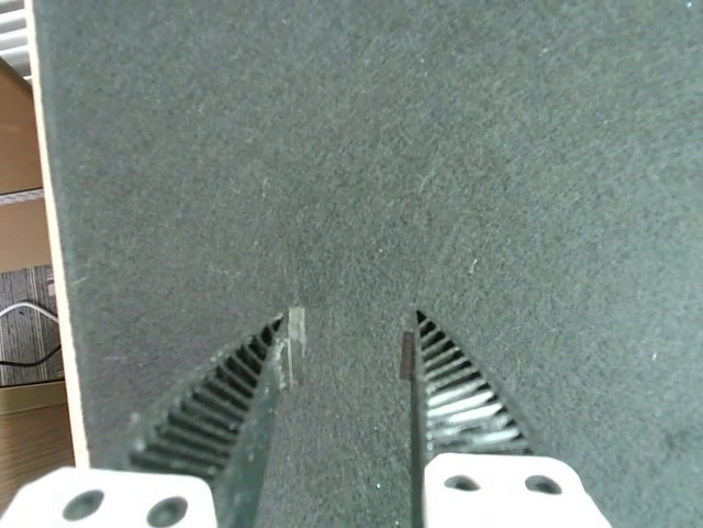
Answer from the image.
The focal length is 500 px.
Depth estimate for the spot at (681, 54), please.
Close to 7.0 inches.
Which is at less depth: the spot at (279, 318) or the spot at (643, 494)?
The spot at (279, 318).
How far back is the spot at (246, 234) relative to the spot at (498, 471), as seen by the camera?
Roughly 3.6 inches.
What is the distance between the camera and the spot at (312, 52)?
Roughly 7.1 inches.
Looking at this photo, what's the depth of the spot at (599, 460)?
Depth: 6.2 inches.
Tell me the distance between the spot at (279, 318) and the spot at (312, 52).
Looks like 4.1 inches.
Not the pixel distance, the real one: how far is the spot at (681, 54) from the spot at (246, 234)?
6.6 inches
